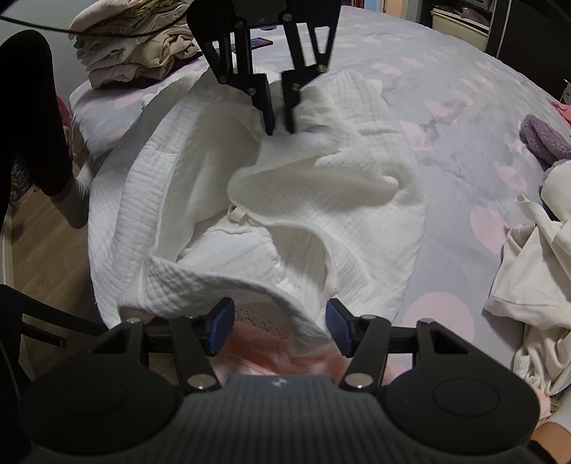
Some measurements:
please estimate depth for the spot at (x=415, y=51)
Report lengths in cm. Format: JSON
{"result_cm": 64.5}
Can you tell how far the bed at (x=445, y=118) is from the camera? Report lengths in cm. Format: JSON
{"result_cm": 40.7}
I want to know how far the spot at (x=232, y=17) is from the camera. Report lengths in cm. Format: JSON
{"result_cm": 16.9}
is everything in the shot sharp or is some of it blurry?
Most of the scene is fairly sharp, but part of the black gripper near the top looks blurry.
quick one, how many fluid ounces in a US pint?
There are 16 US fluid ounces in a US pint.
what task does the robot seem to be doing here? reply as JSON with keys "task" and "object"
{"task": "picking up or folding cloth", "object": "white fabric item"}
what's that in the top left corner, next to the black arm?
It's a stack of folded cloths in beige and grey tones.
